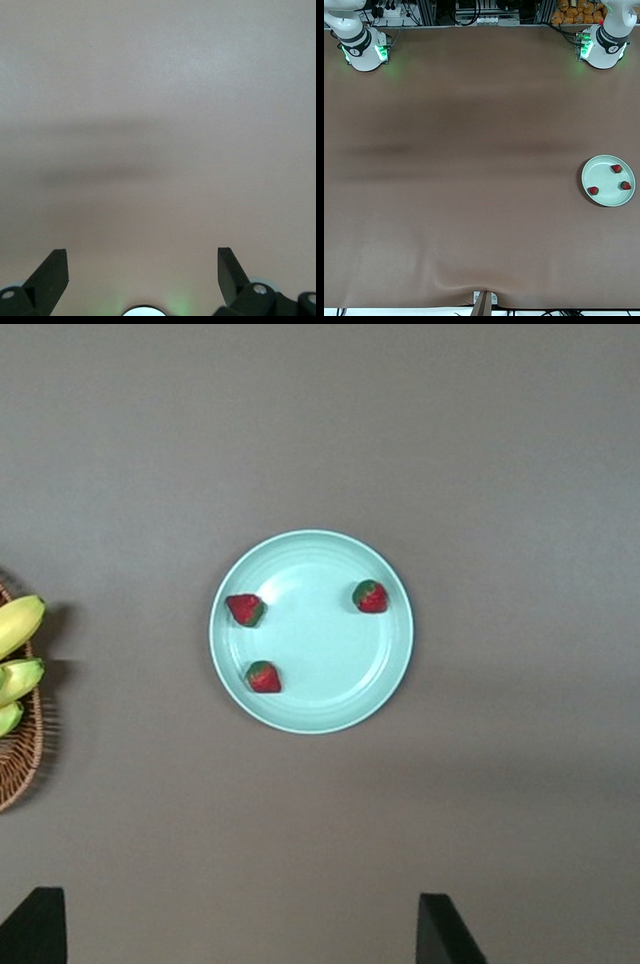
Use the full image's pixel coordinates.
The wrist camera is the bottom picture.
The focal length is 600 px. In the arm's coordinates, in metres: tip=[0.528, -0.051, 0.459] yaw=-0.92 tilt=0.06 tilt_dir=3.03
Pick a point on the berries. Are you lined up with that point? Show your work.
Berries: pixel (245, 607)
Spot straight below the gripper: (287, 705)
Error right in the image: about -0.039 m
Error up in the image: about 0.099 m
Image right, in the arm's axes = (cos(yaw), sin(yaw)) = (cos(-0.92), sin(-0.92)) = (0.606, -0.796)
Image up, in the arm's axes = (-sin(yaw), cos(yaw)) = (0.796, 0.606)
Move = error right * image right + error up * image up = -0.039 * (0.606, -0.796) + 0.099 * (0.796, 0.606) = (0.055, 0.091) m
Goal = tip + move = (0.528, -0.051) + (0.055, 0.091) = (0.583, 0.040) m
Length of the move = sqrt(0.055^2 + 0.091^2) = 0.106 m
Lined up (within 0.02 m)? 0.106 >= 0.02, so no
